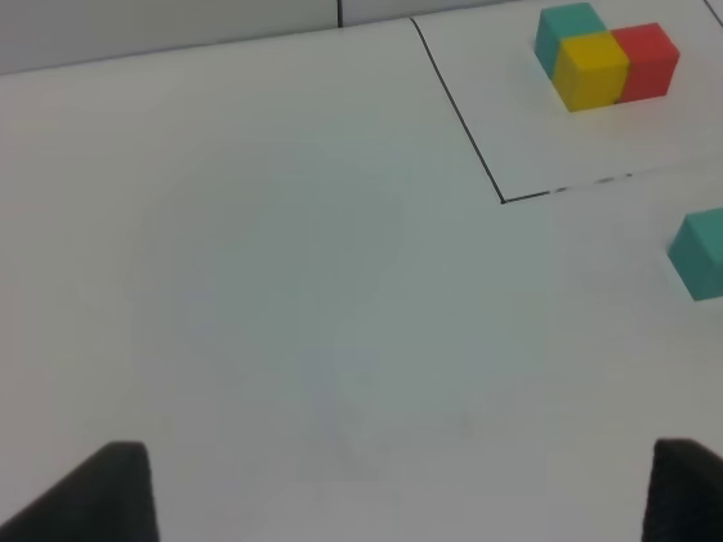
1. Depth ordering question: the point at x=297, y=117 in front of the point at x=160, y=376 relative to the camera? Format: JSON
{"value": false}
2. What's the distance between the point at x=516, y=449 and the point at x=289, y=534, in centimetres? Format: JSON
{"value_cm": 12.7}
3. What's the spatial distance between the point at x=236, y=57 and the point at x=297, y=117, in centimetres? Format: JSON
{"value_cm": 9.2}
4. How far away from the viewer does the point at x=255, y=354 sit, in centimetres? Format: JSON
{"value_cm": 46.4}
